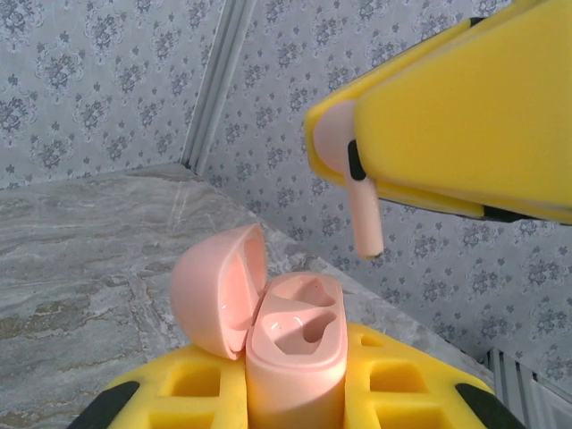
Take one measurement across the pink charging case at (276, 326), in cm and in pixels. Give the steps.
Physical span ≈ 3.4 cm
Endpoints: (180, 326), (346, 326)
Apparent span = 346 - 180 = 166 px
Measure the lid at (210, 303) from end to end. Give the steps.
Physical span ≈ 2.8 cm
Endpoints: (196, 344), (236, 228)
Apparent span = sqrt((236 - 196)^2 + (344 - 228)^2) = 123 px
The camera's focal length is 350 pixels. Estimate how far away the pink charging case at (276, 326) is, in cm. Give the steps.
Depth = focal length * physical span / apparent span = 350 * 3.4 / 166 = 7.2 cm
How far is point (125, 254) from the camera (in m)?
0.47
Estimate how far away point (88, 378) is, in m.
0.32
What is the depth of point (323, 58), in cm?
65.0
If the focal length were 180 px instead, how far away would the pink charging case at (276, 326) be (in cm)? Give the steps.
Depth = focal length * physical span / apparent span = 180 * 3.4 / 166 = 3.7 cm
